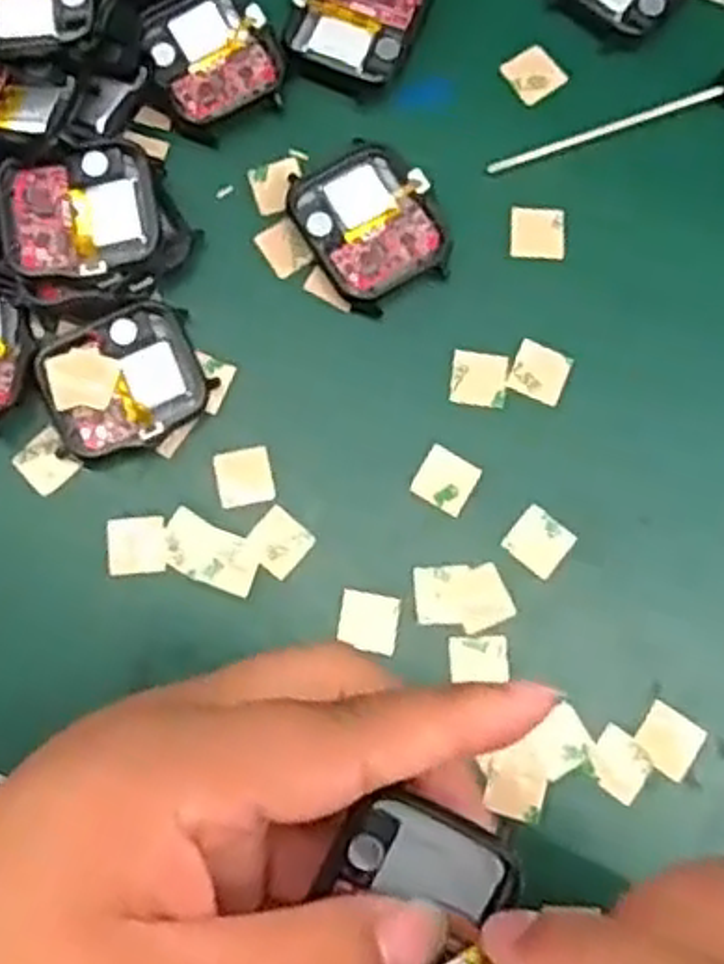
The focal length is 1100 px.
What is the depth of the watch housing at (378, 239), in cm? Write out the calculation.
Endpoints: (298, 176), (377, 313)
Actual size ~ 4.6 cm
Size in pixels = sqrt((377 - 298)**2 + (313 - 176)**2) = 158 px
Depth = focal length * actual size / size in pixels = 1100 * 4.6 / 158 = 32.0 cm
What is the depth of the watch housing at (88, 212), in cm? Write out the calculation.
Endpoints: (0, 210), (160, 211)
Actual size ~ 4.5 cm
Size in pixels = sqrt((160 - 0)**2 + (211 - 210)**2) = 160 px
Depth = focal length * actual size / size in pixels = 1100 * 4.5 / 160 = 30.9 cm
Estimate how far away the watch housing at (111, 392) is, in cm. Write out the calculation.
Endpoints: (49, 414), (197, 354)
Actual size ~ 4.5 cm
Size in pixels = sqrt((197 - 49)**2 + (414 - 354)**2) = 160 px
Depth = focal length * actual size / size in pixels = 1100 * 4.5 / 160 = 30.9 cm
